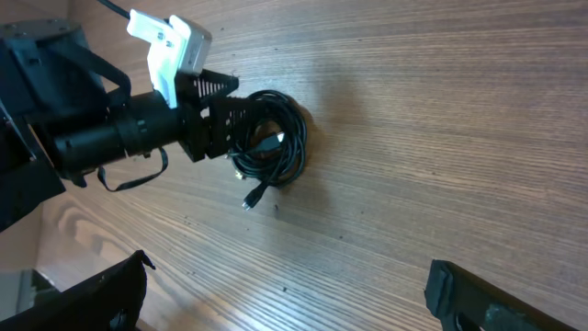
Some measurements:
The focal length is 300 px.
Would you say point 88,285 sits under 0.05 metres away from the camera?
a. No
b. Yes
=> a. No
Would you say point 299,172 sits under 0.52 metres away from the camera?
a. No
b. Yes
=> b. Yes
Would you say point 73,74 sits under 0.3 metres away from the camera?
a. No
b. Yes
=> b. Yes
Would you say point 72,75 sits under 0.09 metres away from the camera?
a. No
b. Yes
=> a. No
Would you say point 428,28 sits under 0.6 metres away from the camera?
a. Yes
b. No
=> a. Yes
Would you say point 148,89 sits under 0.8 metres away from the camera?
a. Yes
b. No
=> a. Yes
